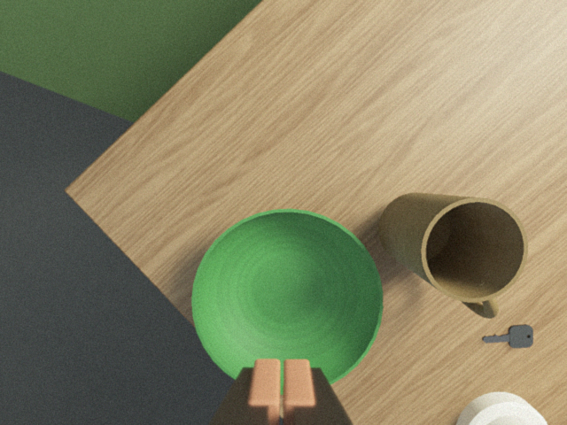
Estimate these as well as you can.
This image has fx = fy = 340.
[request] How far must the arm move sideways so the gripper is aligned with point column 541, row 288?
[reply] 27 cm right
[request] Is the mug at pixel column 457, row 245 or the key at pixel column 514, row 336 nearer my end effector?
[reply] the mug
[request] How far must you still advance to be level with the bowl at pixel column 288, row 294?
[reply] roughly 26 cm
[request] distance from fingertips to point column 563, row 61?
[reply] roughly 42 cm
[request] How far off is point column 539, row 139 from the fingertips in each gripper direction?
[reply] 26 cm right, then 9 cm up, then 27 cm forward
